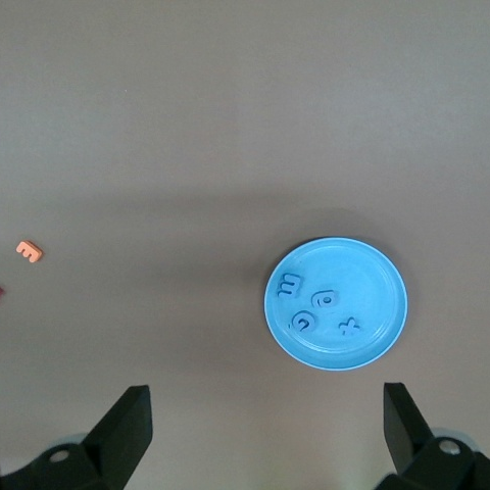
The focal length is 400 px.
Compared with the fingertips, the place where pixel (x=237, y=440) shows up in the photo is lower.
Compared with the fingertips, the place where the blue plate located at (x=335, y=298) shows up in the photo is higher.
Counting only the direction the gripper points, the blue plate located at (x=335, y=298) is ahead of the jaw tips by 397 mm.
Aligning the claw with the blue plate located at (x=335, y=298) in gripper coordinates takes 75 mm to the right and 61 mm down.
